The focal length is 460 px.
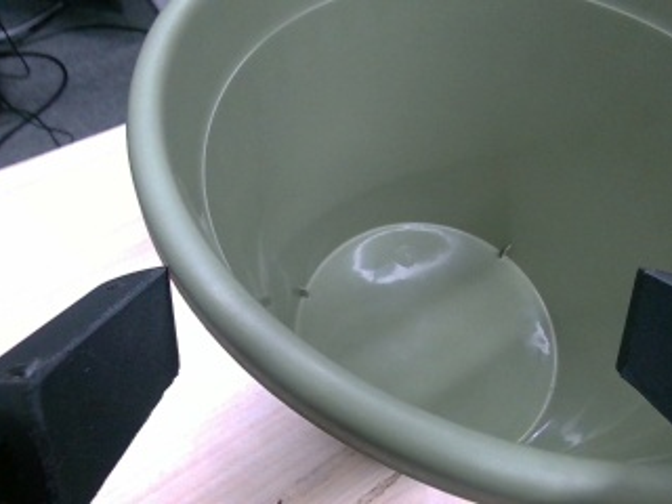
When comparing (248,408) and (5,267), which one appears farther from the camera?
(5,267)

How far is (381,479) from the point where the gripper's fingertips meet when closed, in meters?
0.176

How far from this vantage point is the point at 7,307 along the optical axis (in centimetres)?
31.9

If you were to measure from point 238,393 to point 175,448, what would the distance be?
43 millimetres

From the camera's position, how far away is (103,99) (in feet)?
4.879

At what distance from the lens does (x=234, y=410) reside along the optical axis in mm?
266

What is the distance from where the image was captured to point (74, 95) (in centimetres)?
150.1

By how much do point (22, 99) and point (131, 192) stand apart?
1.446 m

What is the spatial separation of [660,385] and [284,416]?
0.714 ft

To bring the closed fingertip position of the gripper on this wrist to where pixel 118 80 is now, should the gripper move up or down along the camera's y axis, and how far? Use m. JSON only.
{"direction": "up", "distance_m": 0.574}

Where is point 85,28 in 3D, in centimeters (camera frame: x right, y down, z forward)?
(-90.8, -81.2, 168.5)

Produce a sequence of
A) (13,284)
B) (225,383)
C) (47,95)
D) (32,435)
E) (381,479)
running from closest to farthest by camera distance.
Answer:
(32,435)
(381,479)
(225,383)
(13,284)
(47,95)

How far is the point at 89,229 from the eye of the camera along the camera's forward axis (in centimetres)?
35.1

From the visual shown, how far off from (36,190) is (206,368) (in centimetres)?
22.1

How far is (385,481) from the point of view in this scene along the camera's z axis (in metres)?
0.245

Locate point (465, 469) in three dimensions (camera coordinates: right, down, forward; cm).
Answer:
(2.0, 3.3, 6.9)

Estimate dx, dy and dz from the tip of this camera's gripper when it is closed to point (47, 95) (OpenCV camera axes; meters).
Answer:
(-0.931, -0.506, 1.370)

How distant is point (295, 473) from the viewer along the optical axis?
24.8 cm

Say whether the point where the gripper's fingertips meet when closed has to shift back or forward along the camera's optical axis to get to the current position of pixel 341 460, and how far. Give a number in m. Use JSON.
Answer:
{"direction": "forward", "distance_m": 0.138}

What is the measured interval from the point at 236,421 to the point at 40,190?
0.255 m

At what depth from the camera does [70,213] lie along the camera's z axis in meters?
0.359

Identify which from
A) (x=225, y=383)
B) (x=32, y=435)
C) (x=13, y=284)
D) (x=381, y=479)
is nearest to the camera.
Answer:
(x=32, y=435)

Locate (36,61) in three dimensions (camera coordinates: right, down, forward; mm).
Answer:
(-1004, -640, 1570)

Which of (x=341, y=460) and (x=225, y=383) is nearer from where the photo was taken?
(x=341, y=460)

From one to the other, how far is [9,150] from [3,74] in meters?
0.343

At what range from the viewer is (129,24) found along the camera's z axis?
5.576 ft
